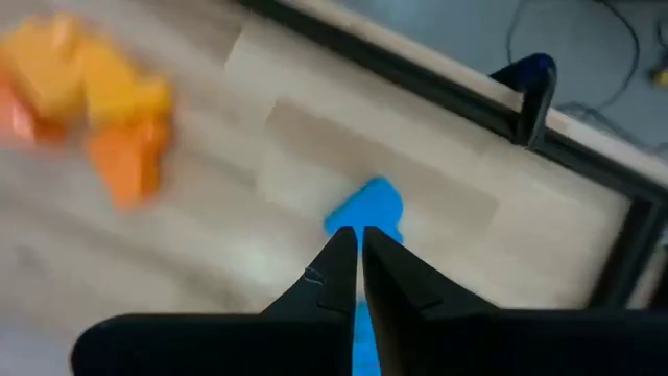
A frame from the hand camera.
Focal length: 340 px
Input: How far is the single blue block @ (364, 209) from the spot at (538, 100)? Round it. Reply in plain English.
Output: Approximately 17cm.
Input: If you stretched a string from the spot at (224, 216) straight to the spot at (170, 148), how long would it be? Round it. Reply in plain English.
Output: 8cm or so.
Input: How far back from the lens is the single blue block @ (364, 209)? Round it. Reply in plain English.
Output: Close to 27cm.
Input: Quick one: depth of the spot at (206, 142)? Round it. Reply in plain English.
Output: It's 30cm away.
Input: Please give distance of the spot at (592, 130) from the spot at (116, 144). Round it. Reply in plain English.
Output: Close to 41cm.
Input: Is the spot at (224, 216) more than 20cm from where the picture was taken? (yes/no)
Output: yes
